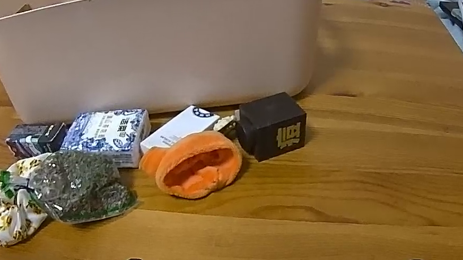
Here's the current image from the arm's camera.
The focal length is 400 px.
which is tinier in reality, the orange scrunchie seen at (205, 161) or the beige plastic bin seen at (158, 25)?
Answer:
the orange scrunchie
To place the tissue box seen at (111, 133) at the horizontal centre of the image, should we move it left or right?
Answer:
right
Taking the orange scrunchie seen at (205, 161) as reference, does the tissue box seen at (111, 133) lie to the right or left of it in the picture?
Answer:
left
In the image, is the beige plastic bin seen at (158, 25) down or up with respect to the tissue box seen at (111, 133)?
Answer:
up
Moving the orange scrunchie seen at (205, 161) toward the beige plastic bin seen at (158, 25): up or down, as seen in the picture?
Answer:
up
